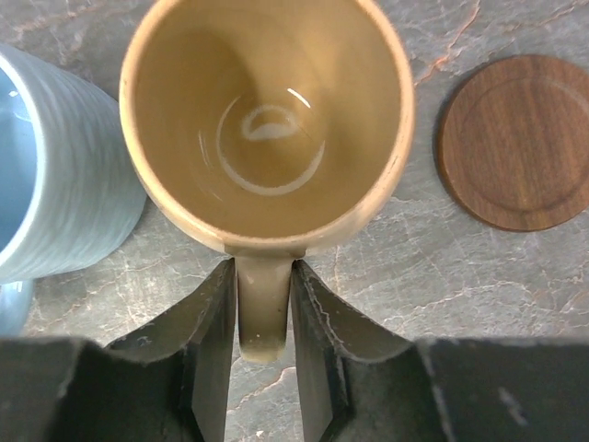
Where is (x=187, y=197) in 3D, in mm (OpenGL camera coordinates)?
(-34, 7, -123)

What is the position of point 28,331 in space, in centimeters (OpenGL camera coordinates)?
(-14.5, -6.0, -20.5)

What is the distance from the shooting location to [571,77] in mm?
209

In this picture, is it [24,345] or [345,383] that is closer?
[24,345]

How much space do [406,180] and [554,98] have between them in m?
0.083

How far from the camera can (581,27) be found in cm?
21.5

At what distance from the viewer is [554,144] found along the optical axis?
0.692ft

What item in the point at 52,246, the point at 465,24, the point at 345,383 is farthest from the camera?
the point at 465,24

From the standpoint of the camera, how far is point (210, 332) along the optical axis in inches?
3.17

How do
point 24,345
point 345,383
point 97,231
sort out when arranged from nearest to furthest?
point 24,345 → point 345,383 → point 97,231

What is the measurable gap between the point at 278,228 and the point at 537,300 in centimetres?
16.8

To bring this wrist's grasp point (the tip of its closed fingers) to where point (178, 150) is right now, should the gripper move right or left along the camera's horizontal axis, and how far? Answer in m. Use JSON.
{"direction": "left", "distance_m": 0.028}

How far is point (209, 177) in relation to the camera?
0.152 m

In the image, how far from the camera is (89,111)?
0.149 metres

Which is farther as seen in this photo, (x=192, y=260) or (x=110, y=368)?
(x=192, y=260)

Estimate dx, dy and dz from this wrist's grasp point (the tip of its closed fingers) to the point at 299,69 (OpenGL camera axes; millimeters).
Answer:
(14, 75, -2)

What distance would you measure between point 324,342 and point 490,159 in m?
0.174

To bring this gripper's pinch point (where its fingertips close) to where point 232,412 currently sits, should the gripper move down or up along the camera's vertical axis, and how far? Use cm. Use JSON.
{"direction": "down", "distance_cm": 8.8}

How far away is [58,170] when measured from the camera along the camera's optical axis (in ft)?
0.411

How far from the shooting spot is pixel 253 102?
0.541ft

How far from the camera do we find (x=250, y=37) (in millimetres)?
137

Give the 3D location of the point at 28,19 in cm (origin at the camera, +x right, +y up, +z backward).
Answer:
(-14.3, 10.8, -20.3)

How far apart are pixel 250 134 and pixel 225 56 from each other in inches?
1.43

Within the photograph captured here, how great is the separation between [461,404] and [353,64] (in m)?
0.121

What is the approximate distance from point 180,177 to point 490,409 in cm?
11.5

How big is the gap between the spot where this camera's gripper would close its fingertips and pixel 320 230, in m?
0.039

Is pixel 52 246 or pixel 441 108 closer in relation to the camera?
pixel 52 246
